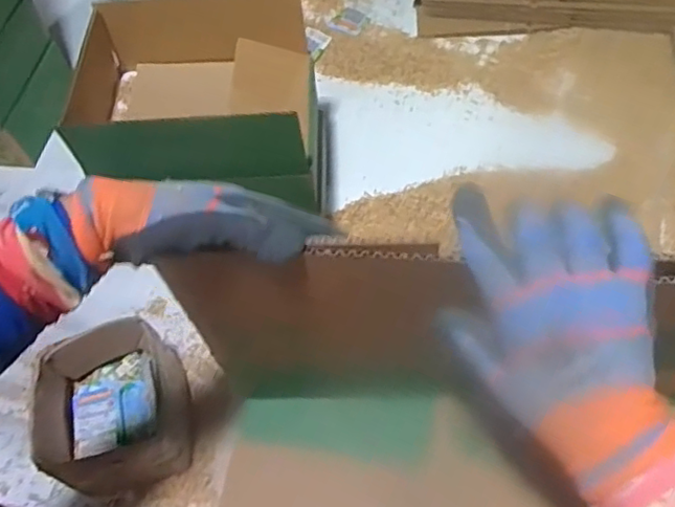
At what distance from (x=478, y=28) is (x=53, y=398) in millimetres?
853

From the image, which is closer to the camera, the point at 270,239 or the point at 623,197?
the point at 270,239

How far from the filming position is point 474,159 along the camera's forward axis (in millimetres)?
905

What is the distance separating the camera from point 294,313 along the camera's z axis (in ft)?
1.58

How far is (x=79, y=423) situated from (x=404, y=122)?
61.3 centimetres

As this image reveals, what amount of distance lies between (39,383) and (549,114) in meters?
0.78

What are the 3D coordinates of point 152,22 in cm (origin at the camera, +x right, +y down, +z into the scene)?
(-22.0, -27.4, 72.8)

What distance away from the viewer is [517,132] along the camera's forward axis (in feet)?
3.02

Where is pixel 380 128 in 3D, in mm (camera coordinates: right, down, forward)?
(66, -192, 939)

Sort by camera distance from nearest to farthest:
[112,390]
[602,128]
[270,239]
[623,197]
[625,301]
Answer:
[625,301] < [270,239] < [112,390] < [623,197] < [602,128]

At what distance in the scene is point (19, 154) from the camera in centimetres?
96.0

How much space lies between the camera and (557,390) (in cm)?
32.4

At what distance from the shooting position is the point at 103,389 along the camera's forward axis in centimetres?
71.4

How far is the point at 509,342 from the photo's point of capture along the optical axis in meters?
0.34

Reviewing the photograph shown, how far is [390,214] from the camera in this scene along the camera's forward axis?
2.720 feet

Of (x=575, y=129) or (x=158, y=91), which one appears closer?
(x=158, y=91)

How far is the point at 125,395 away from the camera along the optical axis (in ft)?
2.33

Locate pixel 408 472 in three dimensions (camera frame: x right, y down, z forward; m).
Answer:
(0.072, 0.222, 0.620)

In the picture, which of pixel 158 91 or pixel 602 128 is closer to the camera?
pixel 158 91

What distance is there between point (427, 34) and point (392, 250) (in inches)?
31.43

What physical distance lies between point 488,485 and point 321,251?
1.284ft

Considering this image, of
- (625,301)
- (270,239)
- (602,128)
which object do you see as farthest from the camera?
(602,128)

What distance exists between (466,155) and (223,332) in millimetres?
552
